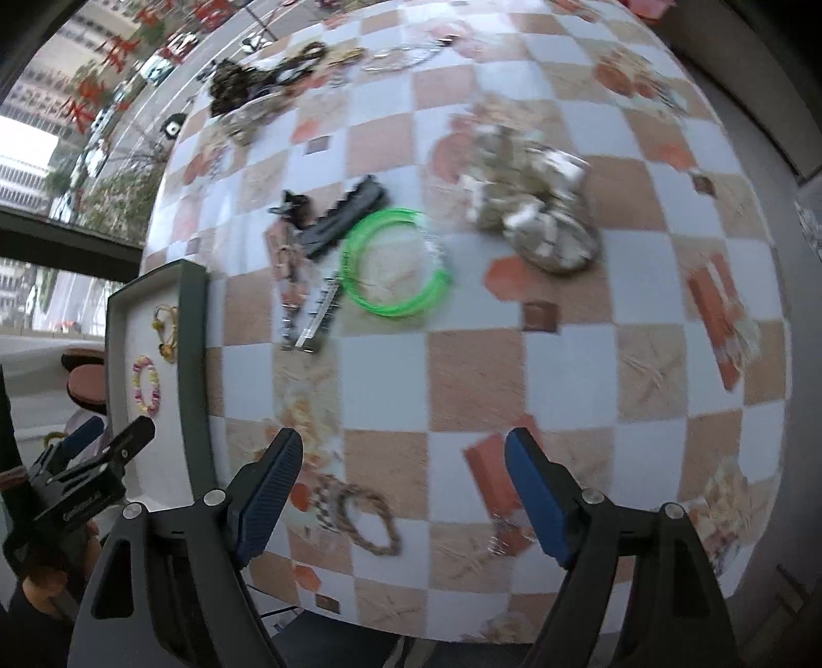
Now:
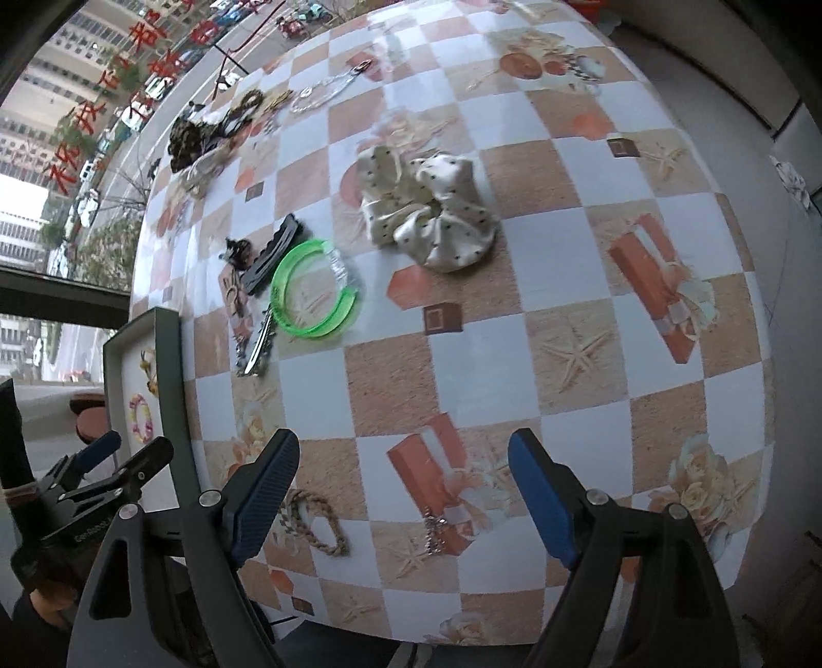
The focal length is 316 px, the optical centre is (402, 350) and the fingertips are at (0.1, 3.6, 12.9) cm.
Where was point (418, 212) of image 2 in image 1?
[535, 204]
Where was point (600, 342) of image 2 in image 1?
[672, 362]
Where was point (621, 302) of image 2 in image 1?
[691, 329]
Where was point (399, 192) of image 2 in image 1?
[513, 179]
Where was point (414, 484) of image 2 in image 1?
[487, 485]
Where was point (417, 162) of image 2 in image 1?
[532, 151]
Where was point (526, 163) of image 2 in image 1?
[622, 178]
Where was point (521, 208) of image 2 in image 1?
[617, 222]
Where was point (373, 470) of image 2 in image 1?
[444, 468]
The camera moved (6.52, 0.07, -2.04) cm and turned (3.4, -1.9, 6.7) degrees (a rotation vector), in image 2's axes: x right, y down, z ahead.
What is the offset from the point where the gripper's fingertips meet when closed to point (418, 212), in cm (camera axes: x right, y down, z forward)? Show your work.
Same point in image 1: (535, 204)
Lens distortion: too large to triangulate
Depth by eye ≈ 18.9 cm
Right of the camera ≈ 1.0 cm
Down from the camera ≈ -8.8 cm
Offset = (right, down, depth) − fingertips = (1.0, -8.8, 18.9) − (0.1, 3.6, 12.9) = (0.9, -12.4, 6.0) cm
Between the fingers? no
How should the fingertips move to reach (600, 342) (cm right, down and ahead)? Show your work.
Same point in image 1: (672, 362)
Lens distortion: too large to triangulate
Depth by eye ≈ 17.2 cm
Right of the camera ≈ 12.5 cm
Down from the camera ≈ -0.5 cm
Offset = (right, down, depth) − fingertips = (12.5, -0.5, 17.2) − (0.1, 3.6, 12.9) = (12.4, -4.1, 4.3) cm
Between the fingers? no
